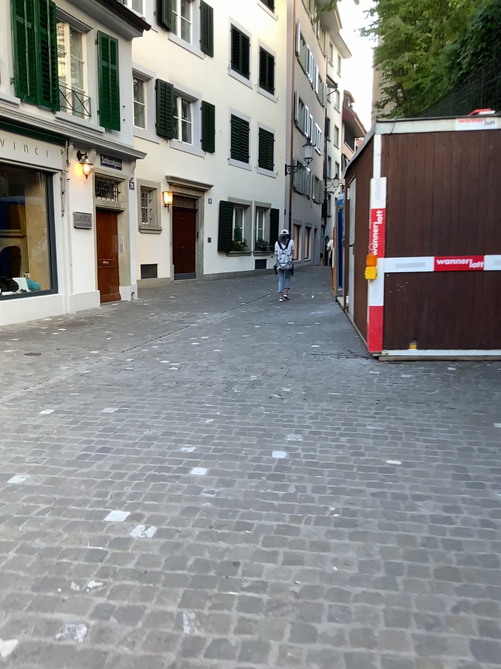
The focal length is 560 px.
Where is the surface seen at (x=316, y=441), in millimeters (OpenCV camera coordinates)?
(421, 726, 3525)

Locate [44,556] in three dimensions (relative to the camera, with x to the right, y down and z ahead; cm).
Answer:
(-84, 94, 229)

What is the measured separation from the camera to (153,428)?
3.86m

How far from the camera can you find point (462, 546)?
2.30 metres

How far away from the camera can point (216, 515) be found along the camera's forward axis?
2.62 meters

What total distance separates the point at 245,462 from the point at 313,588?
1231mm

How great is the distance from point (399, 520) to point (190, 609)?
107cm

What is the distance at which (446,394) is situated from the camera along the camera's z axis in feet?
14.8

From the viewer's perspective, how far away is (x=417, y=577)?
82.3 inches

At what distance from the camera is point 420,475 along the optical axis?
297 cm

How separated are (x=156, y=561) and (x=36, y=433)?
1894 millimetres

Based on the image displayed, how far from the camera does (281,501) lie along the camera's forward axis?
273 cm

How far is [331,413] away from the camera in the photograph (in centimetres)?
410

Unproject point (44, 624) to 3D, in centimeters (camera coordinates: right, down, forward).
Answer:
(-69, 99, 186)

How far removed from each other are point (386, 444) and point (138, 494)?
154cm

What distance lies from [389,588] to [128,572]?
3.25 feet

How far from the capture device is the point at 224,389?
15.8 feet
